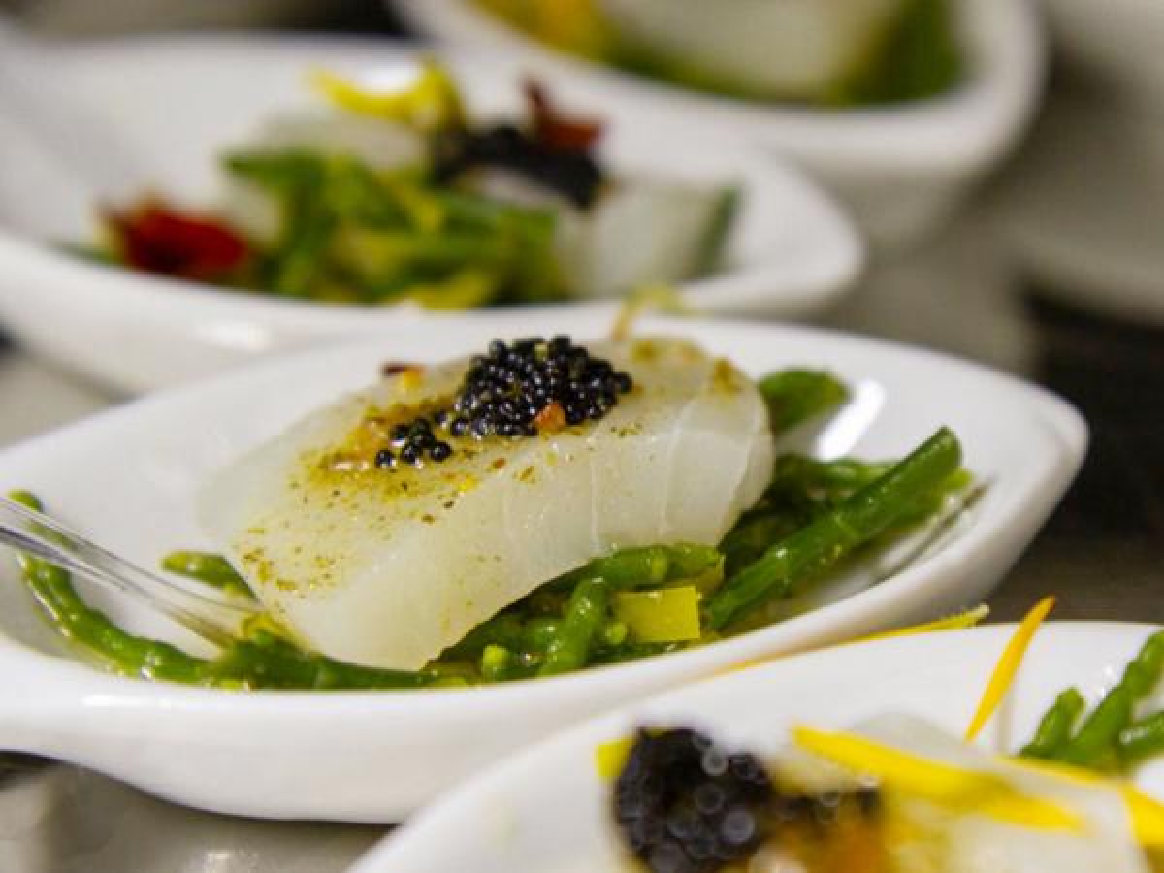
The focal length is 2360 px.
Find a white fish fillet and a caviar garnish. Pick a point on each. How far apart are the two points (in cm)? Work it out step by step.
White fish fillet: at (484, 503), depth: about 19.2 cm
Caviar garnish: at (513, 398), depth: about 19.9 cm
Gap across the image: about 0.9 cm
Depth gap = 19.9 - 19.2 = 0.7 cm
Total distance = sqrt(gap across the image^2 + depth gap^2) = sqrt(0.9^2 + 0.7^2) = 1.1 cm
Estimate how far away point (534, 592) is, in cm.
20.0
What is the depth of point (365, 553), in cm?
18.9
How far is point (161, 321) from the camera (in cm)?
24.7
